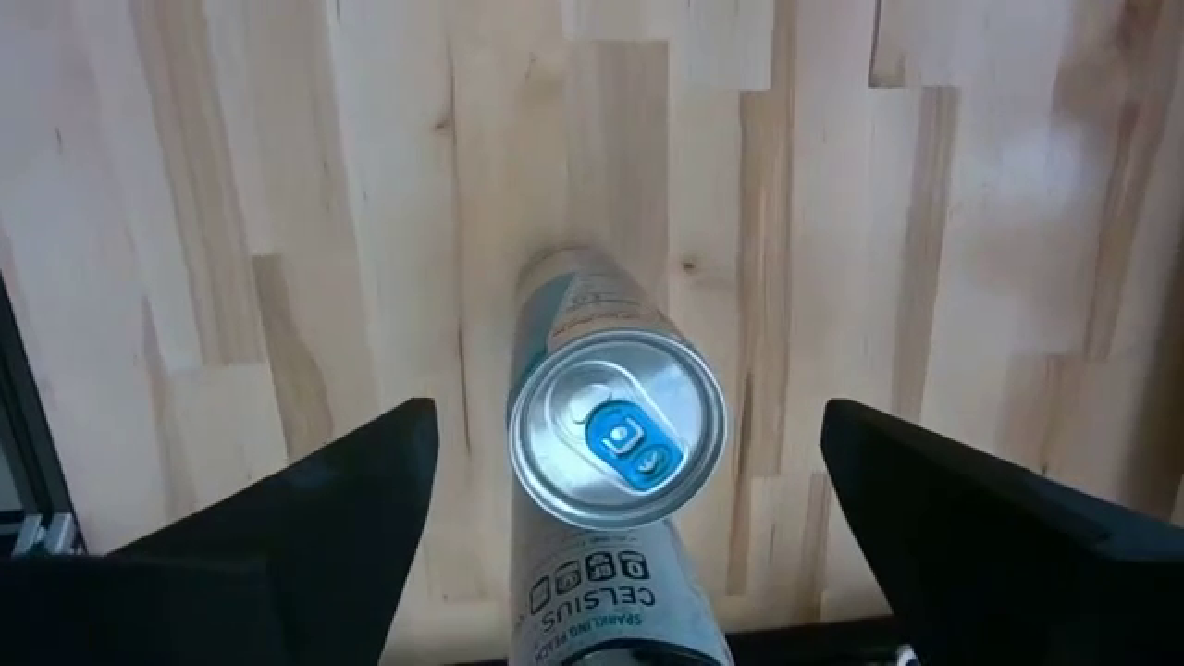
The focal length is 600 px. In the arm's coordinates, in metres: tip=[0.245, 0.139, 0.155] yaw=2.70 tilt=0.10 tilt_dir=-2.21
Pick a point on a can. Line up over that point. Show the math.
Can: pixel (615, 407)
Where the gripper would land: (632, 373)
Gap right in the image ≈ -0.004 m
Gap up in the image ≈ -0.008 m
Image right, in the arm's axes = (cos(yaw), sin(yaw)) = (cos(2.70), sin(2.70)) = (-0.904, 0.427)
Image up, in the arm's axes = (-sin(yaw), cos(yaw)) = (-0.427, -0.904)
Move = gap right × image right + gap up × image up = -0.004 × (-0.904, 0.427) + (-0.008) × (-0.427, -0.904) = (0.007, 0.006) m
Goal = tip + move = (0.245, 0.139) + (0.007, 0.006) = (0.252, 0.145) m
Distance to move = √(0.007² + 0.006²) = 0.009 m
Lined up before the move (within 0.02 m)? 0.009 < 0.02, so yes
